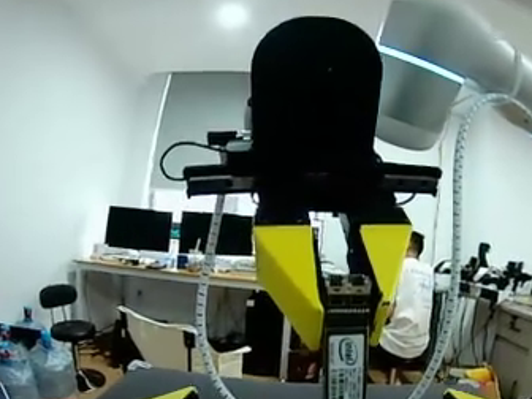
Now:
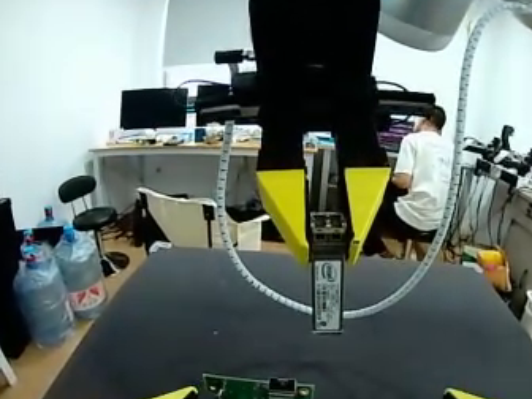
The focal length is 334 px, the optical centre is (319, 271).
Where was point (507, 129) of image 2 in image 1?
[483, 246]
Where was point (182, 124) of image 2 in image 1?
[165, 249]
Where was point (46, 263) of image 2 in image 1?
[20, 364]
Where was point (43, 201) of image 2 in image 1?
[23, 301]
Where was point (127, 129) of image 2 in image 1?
[111, 246]
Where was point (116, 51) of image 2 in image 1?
[108, 163]
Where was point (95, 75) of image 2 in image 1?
[86, 184]
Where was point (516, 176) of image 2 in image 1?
[497, 291]
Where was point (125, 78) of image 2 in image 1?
[113, 193]
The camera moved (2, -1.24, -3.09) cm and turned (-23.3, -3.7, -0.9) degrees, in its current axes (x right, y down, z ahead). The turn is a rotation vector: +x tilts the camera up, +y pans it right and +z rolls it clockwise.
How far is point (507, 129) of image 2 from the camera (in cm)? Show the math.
In image 1: (483, 246)
Lens distortion: too large to triangulate
Depth by eye ≈ 185.9 cm
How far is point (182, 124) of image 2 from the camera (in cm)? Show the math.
In image 1: (165, 249)
Lens distortion: too large to triangulate
Depth by eye ≈ 243.7 cm
